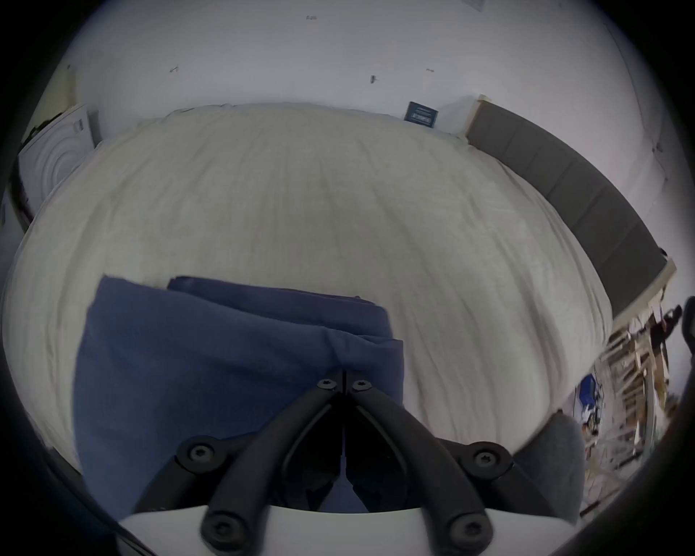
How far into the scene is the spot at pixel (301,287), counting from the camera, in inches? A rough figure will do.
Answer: Roughly 6 inches from the viewpoint.
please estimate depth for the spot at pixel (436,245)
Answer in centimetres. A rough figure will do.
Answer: Estimated at 23 centimetres.
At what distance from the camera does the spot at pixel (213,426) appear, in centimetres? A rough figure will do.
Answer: I'd estimate 9 centimetres.
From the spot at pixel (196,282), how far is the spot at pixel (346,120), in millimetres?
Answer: Around 624 millimetres.
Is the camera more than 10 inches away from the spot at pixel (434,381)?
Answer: no
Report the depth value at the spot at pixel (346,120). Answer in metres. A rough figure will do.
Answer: 0.51 metres.
